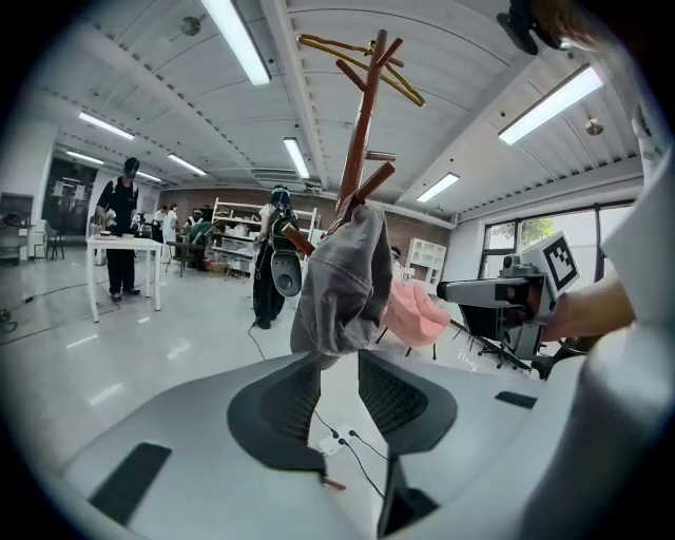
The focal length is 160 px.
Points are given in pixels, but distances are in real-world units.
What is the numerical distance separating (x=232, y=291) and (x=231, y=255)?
5.288ft

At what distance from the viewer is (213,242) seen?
377.3 centimetres

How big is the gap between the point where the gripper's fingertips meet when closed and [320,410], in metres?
1.237

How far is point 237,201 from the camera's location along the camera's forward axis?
4.075 meters

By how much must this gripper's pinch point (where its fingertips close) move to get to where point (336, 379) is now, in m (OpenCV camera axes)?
(-0.014, 0.918, 1.153)

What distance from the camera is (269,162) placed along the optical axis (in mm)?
3204

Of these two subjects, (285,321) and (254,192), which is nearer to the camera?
(285,321)

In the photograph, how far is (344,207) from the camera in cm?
23.1

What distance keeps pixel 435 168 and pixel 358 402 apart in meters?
3.343

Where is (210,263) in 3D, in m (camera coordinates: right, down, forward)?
(-3.287, -0.194, 3.483)

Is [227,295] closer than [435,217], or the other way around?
[227,295]

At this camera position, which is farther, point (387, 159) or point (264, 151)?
point (264, 151)

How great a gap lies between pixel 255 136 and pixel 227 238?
2.638 m

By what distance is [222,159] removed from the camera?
116.07 inches

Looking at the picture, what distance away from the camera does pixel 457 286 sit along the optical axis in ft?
0.617

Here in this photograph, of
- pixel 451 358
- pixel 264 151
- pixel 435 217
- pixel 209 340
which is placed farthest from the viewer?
pixel 435 217

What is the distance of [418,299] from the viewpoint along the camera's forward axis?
1970mm

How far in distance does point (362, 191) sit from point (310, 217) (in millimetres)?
3941

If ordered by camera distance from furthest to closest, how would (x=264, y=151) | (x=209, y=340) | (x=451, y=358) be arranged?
(x=264, y=151), (x=451, y=358), (x=209, y=340)

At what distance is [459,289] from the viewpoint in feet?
0.607

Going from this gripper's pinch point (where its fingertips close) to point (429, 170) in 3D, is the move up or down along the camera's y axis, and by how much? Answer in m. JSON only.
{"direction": "up", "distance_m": 1.783}

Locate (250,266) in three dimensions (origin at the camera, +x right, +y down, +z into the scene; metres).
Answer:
(-2.178, -0.108, 3.696)

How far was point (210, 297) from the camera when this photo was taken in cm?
205.9

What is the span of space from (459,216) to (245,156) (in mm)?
5695

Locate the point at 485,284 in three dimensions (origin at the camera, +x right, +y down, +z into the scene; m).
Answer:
(0.188, 0.017, 0.159)

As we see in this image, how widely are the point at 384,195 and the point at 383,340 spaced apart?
135.30 inches

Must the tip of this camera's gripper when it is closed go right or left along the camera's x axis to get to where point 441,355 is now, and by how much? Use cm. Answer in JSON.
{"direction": "right", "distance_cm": 142.8}
